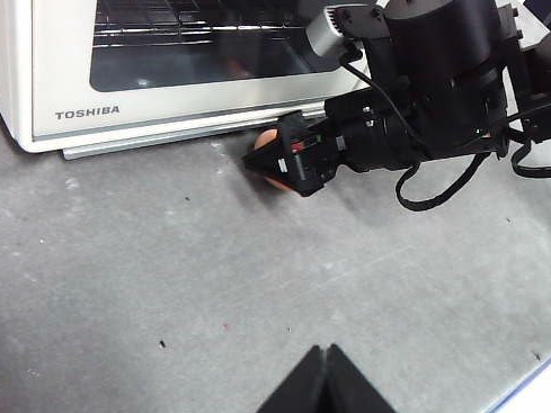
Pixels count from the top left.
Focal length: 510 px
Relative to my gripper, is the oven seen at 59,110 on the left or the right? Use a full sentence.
To reach the oven seen at 59,110, the hand has to go left.
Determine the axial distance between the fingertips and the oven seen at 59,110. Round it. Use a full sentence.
Along where the gripper points, the separation between its tips and the oven seen at 59,110 is 0.22 metres.
